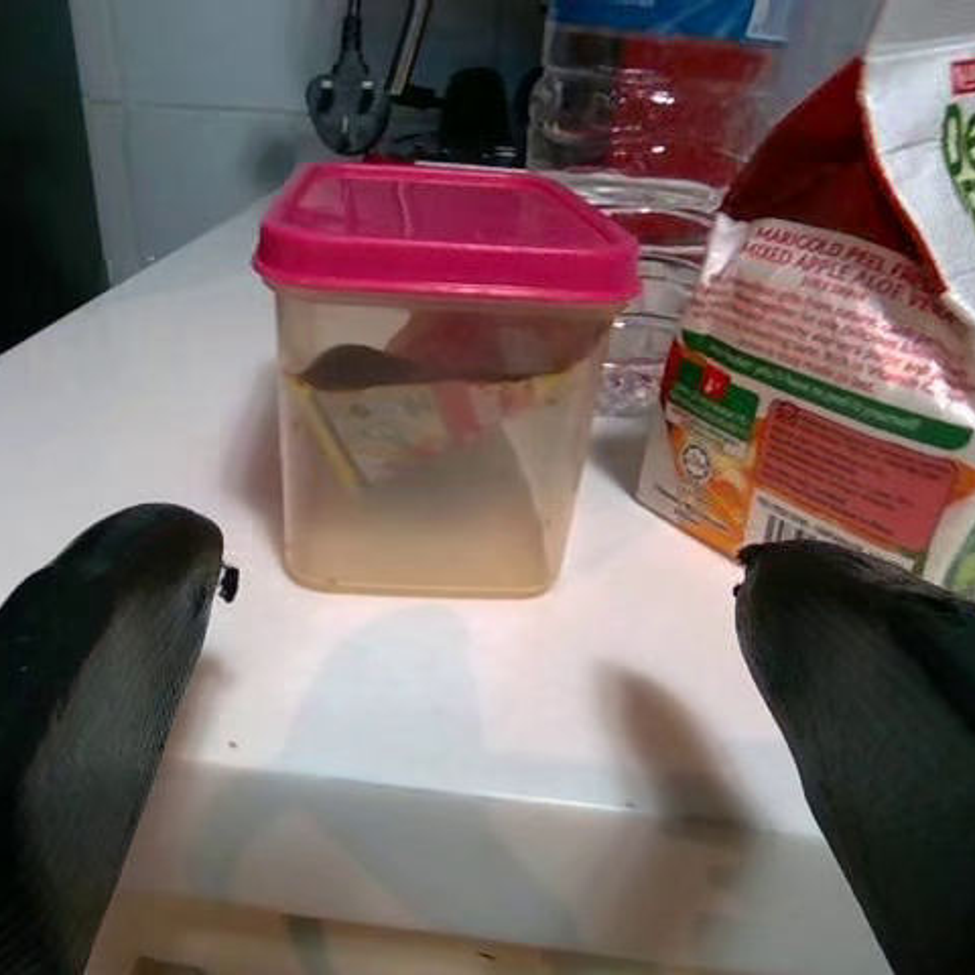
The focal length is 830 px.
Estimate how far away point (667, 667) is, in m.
0.144
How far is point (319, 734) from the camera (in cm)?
12.8
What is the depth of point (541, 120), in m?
0.220
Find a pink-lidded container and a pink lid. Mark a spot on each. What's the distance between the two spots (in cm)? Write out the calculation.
Pink-lidded container: pixel (447, 299), depth ≈ 12.8 cm
Pink lid: pixel (447, 238), depth ≈ 13.0 cm
Gap in the image plane ≈ 1.0 cm
Depth gap = 13.0 - 12.8 = 0.2 cm
Straight-line distance = sqrt(gap in the image plane^2 + depth gap^2) = sqrt(1.0^2 + 0.2^2) = 1.0 cm
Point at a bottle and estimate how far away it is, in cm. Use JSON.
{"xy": [651, 92], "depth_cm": 19.9}
